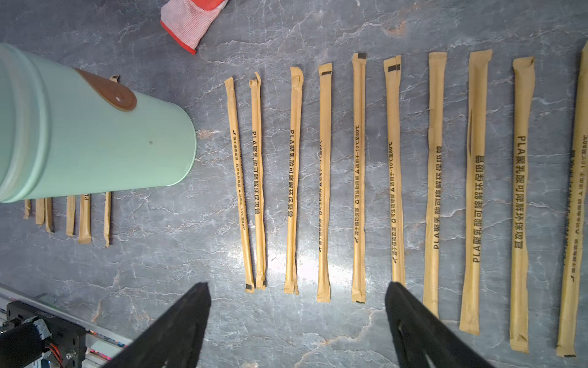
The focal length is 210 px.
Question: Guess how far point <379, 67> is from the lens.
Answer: The depth is 204 mm.

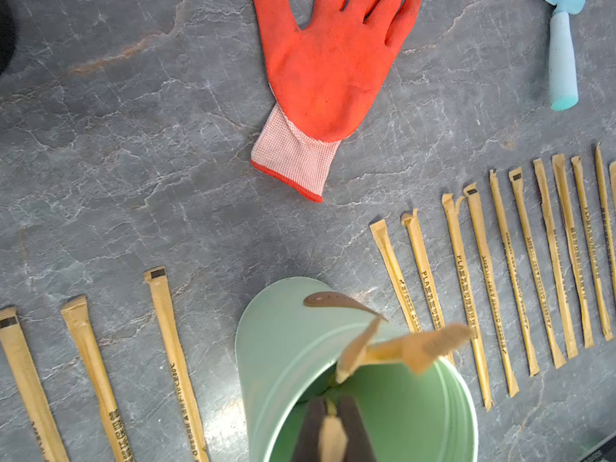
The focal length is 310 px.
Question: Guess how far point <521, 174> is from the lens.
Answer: The depth is 336 mm.

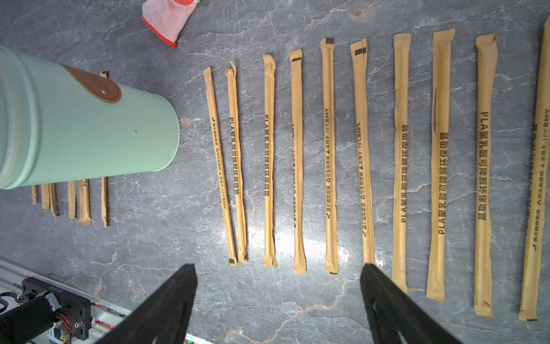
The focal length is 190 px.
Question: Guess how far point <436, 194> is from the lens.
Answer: The depth is 184 mm.

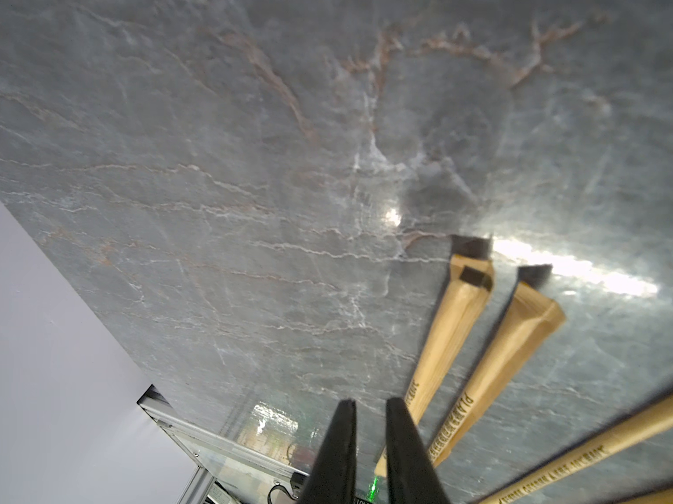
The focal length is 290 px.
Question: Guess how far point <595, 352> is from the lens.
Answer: The depth is 92 mm.

